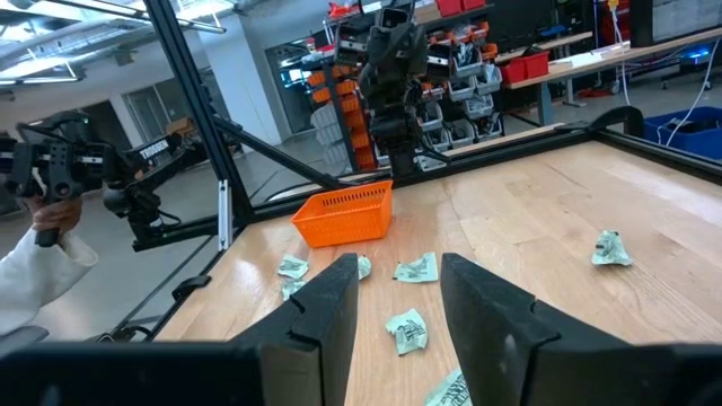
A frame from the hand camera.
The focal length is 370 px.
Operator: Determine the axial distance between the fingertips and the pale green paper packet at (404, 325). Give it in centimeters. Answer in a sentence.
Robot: The fingertips would draw level with the pale green paper packet at (404, 325) after a forward move of 19.6 cm.
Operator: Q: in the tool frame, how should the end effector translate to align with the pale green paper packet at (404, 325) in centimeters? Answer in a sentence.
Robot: The horizontal and vertical correction to target the pale green paper packet at (404, 325) is 2.8 cm to the right and 17.5 cm down.
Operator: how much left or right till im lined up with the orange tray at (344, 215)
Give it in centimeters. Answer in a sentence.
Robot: The left/right gap between the gripper fingers and the orange tray at (344, 215) measures 4.0 cm to the left.
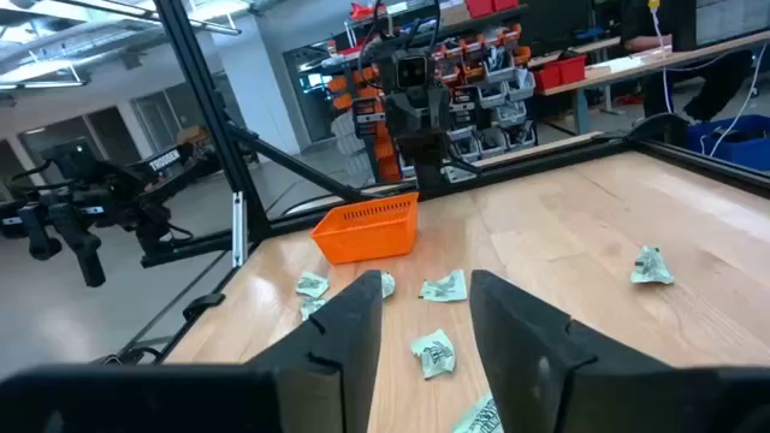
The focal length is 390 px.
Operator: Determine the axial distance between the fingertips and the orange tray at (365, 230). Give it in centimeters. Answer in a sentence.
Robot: The fingertips would draw level with the orange tray at (365, 230) after a forward move of 40.5 cm.
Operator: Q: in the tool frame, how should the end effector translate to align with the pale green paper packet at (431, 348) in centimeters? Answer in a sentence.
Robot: The horizontal and vertical correction to target the pale green paper packet at (431, 348) is 2.8 cm to the right and 17.5 cm down.
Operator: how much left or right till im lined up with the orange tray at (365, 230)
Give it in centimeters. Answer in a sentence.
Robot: The left/right gap between the gripper fingers and the orange tray at (365, 230) measures 4.3 cm to the left.
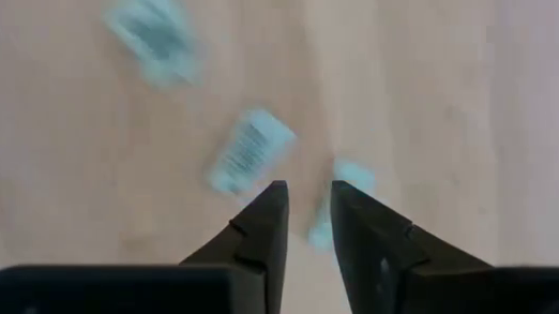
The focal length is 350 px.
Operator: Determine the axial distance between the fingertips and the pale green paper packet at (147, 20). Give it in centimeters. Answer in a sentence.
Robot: The fingertips would draw level with the pale green paper packet at (147, 20) after a forward move of 9.6 cm.
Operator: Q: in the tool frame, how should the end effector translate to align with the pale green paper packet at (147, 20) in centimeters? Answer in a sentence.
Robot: The horizontal and vertical correction to target the pale green paper packet at (147, 20) is 7.8 cm to the left and 4.9 cm up.
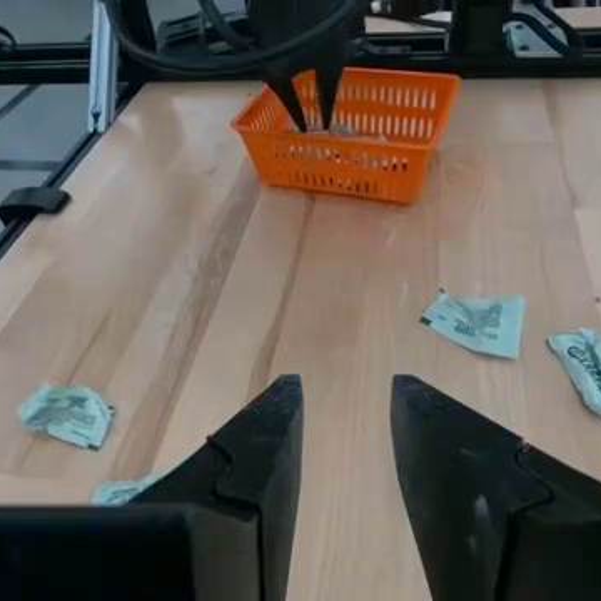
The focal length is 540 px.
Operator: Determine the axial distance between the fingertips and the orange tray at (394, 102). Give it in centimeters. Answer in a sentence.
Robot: The fingertips would draw level with the orange tray after a forward move of 38.5 cm.
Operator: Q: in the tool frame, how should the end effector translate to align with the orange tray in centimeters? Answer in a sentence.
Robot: The horizontal and vertical correction to target the orange tray is 7.3 cm to the right and 5.7 cm up.
